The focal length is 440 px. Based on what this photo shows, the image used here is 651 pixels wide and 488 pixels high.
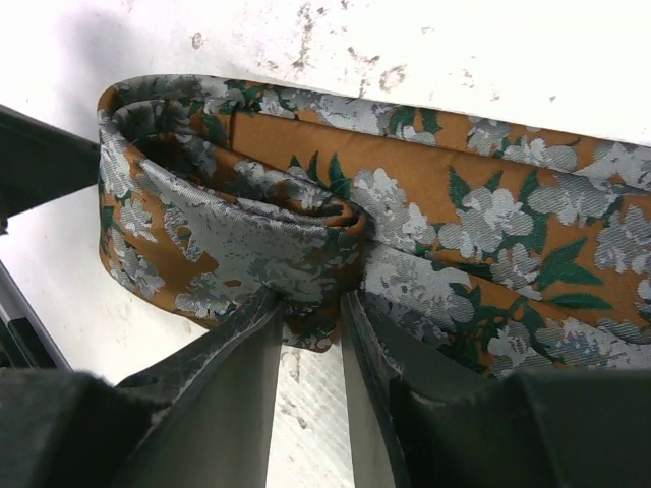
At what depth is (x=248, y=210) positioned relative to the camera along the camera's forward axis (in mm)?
130

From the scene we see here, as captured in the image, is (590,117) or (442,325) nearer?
(590,117)

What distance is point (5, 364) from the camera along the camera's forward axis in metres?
0.363

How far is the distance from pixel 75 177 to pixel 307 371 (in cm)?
13.6

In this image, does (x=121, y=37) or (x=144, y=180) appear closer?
(x=144, y=180)

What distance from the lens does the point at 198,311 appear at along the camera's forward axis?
0.501 ft

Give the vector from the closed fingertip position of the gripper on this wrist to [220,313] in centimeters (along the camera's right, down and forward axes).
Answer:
(-3.1, 0.6, 0.1)

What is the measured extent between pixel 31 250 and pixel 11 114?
0.171 metres

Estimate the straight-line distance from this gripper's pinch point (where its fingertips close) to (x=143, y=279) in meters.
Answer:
0.058

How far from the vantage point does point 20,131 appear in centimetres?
18.9

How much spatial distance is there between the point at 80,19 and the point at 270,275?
0.214 meters

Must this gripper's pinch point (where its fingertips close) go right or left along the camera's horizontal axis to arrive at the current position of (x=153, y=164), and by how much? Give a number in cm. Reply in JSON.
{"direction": "left", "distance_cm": 4.7}

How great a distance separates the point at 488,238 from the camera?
0.392 feet

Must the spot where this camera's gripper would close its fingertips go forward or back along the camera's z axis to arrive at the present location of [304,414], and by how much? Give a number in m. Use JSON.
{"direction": "forward", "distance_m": 0.027}

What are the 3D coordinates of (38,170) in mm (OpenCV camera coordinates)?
(-130, -33, 196)

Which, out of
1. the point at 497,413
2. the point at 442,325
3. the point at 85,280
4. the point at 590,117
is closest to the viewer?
the point at 497,413

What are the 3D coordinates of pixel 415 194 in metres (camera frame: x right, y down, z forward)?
(0.027, -0.015, 0.131)

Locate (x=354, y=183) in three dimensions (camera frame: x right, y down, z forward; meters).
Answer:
(0.009, -0.019, 0.141)

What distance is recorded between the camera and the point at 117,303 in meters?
0.256

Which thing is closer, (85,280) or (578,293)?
(578,293)

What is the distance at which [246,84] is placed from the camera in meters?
0.162

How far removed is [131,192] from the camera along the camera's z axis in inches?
5.38

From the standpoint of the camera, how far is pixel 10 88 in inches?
12.44

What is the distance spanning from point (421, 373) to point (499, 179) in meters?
0.064

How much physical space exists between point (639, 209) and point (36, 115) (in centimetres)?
34.1

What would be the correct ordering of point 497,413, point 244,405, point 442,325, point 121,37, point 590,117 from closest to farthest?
1. point 497,413
2. point 244,405
3. point 590,117
4. point 442,325
5. point 121,37

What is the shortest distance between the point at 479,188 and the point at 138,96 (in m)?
0.119
